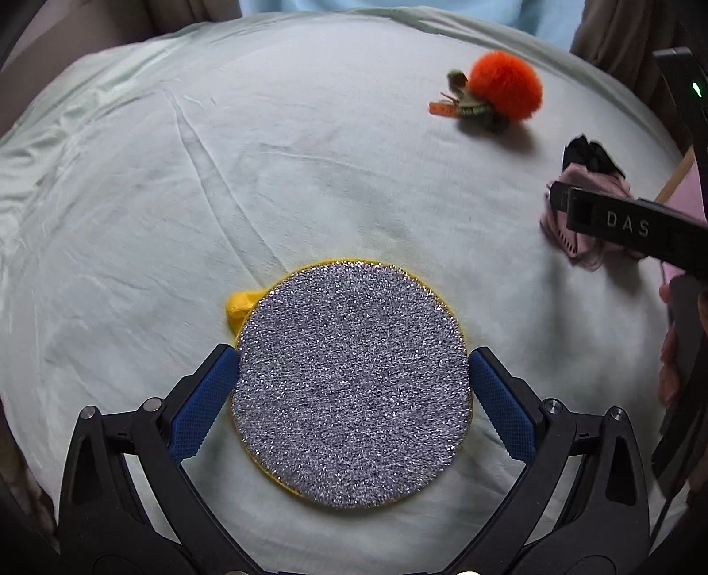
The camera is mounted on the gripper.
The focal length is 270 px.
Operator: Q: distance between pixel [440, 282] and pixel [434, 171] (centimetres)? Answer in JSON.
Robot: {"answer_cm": 8.2}
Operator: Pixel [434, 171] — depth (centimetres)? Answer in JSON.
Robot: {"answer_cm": 16.1}
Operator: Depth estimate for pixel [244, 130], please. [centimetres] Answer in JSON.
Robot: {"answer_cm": 18.2}
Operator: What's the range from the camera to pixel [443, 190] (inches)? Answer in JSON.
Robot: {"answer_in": 6.0}
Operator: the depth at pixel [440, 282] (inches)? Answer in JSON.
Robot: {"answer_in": 4.9}
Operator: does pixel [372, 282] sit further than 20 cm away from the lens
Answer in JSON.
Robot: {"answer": false}
